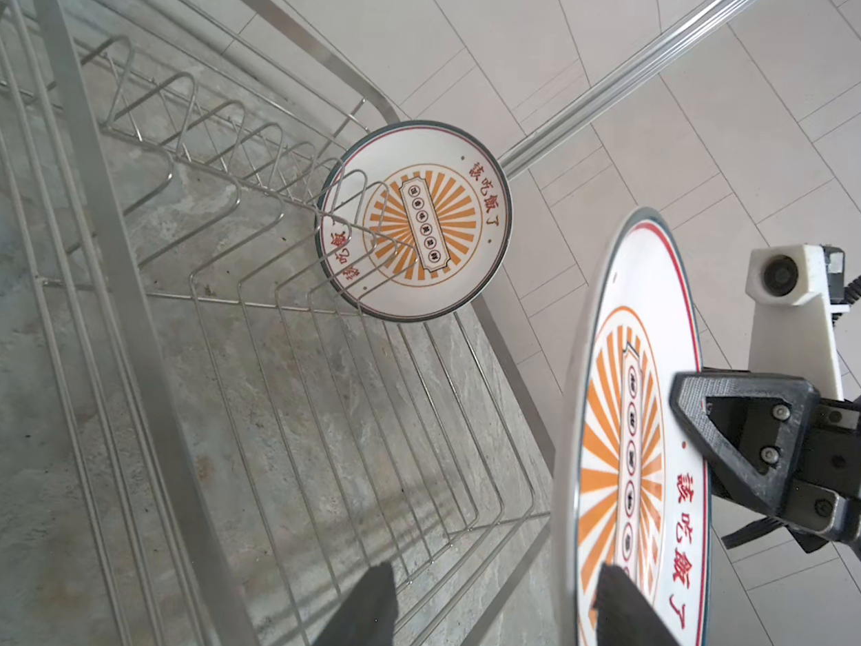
Prompt: Is the gripper opening of 0.12 metres wide enough to fit around the plate at 414,203?
[a] Yes
[b] No
Response: b

Prompt: Work out the camera-relative left/right, up/down and forward/back move that takes the dish rack at 299,442 to the spot where the plate at 414,203 is.
[a] left: 0.058 metres, down: 0.180 metres, forward: 0.115 metres
[b] right: 0.058 metres, down: 0.180 metres, forward: 0.115 metres
[c] left: 0.058 metres, up: 0.180 metres, forward: 0.115 metres
[d] right: 0.058 metres, up: 0.180 metres, forward: 0.115 metres
Response: d

